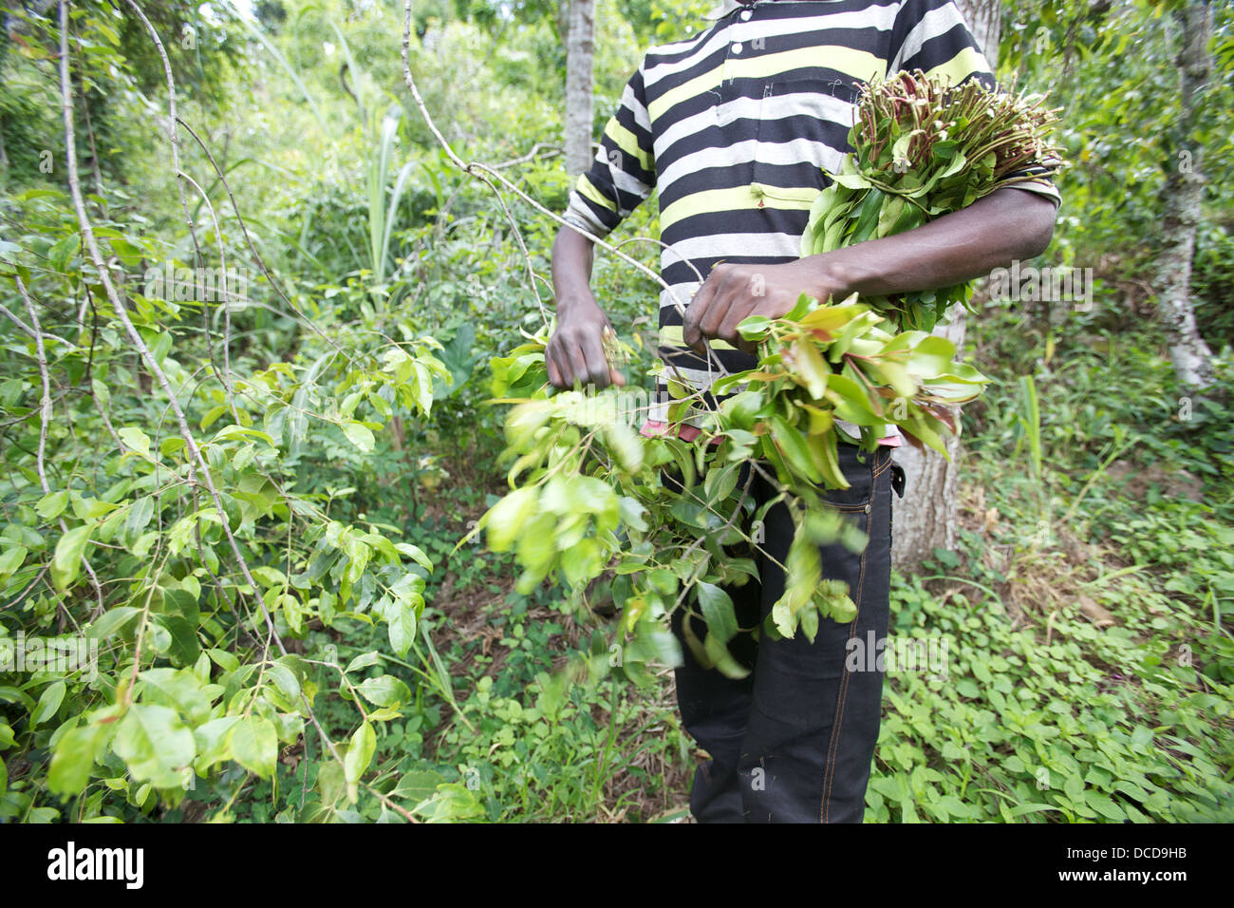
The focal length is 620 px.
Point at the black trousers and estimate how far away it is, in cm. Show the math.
Position in the image: (796, 677)
Endpoints: (752, 822), (867, 455)
Size in pixels = √((867 - 752)² + (822 - 455)²) = 385 px
Real size ≈ 42.8 cm
Distance = focal length × real size / size in pixels = 620 × 42.8 / 385 = 68.9 cm
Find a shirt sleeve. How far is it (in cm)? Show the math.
Position in the image: (617, 167)
Endpoints: (593, 234), (642, 66)
Size in pixels = √((642 - 593)² + (234 - 66)²) = 175 px
Real size ≈ 24.0 cm
Distance = focal length × real size / size in pixels = 620 × 24.0 / 175 = 85.0 cm
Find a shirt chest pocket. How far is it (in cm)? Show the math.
Position in the image: (802, 128)
Endpoints: (777, 185), (826, 70)
Size in pixels = √((826 - 777)² + (185 - 70)²) = 125 px
Real size ≈ 13.5 cm
Distance = focal length × real size / size in pixels = 620 × 13.5 / 125 = 67.0 cm
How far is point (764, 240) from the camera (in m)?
0.678
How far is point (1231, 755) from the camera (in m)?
0.936
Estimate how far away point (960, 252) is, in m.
0.557
